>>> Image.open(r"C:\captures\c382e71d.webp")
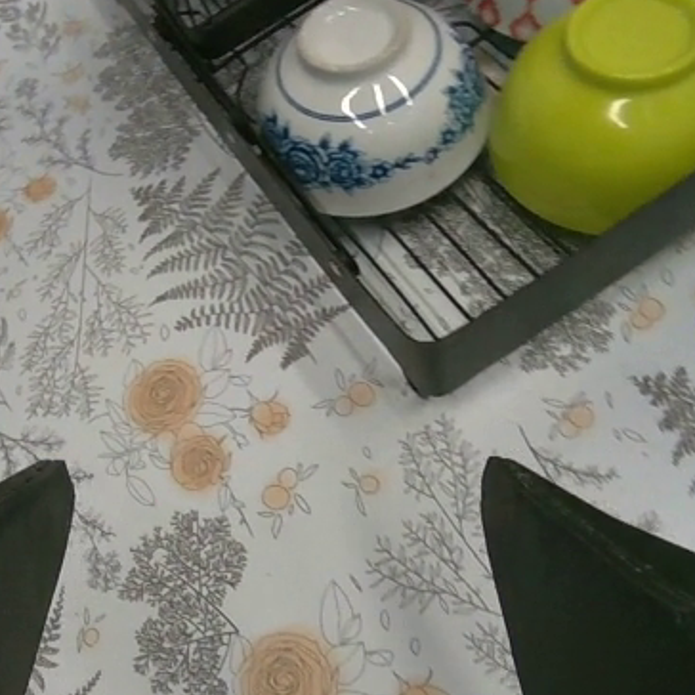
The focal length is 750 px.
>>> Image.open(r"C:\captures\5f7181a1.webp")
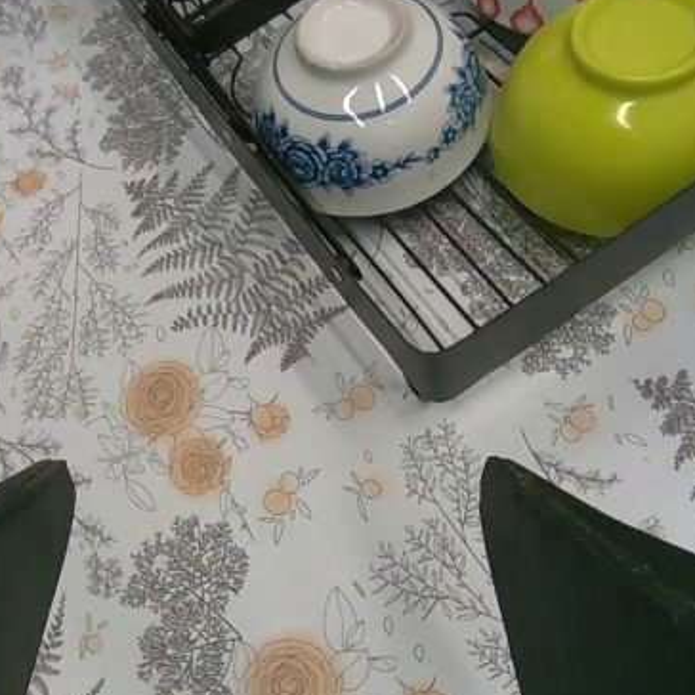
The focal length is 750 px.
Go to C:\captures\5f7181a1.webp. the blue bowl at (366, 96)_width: 9 centimeters
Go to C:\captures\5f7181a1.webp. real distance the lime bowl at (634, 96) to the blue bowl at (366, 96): 10 centimeters
